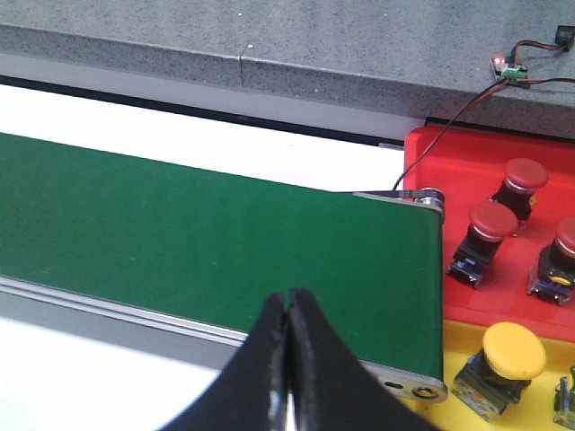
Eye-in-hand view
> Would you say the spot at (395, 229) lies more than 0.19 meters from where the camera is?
Yep.
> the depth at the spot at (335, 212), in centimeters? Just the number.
37.5
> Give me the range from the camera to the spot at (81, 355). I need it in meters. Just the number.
0.359
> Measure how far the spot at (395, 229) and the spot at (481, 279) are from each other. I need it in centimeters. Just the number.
9.6
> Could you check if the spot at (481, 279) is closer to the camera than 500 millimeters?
Yep.
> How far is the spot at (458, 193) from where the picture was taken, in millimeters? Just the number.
488
